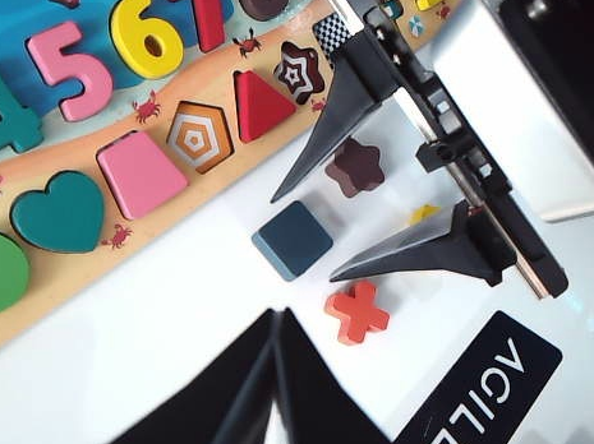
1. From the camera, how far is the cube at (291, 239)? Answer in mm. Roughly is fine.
279
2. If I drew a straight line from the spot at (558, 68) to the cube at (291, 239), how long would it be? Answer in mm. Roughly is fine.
154
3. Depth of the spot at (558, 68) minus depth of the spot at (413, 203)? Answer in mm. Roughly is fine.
-233
